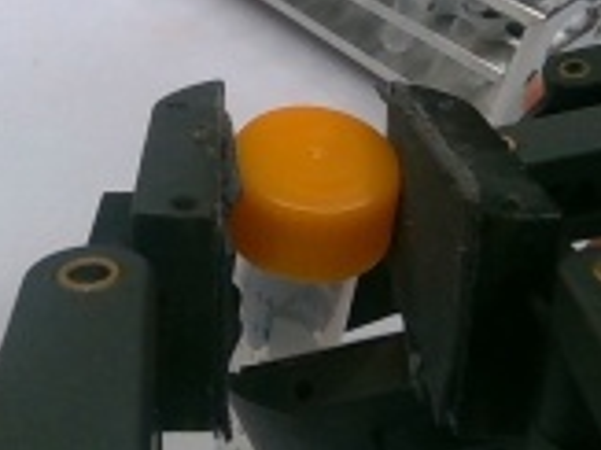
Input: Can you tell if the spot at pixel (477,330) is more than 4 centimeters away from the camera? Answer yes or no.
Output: Yes.
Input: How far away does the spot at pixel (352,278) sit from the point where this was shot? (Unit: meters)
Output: About 0.101 meters.
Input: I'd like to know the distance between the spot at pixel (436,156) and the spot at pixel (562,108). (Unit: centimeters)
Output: About 6.0 centimeters.
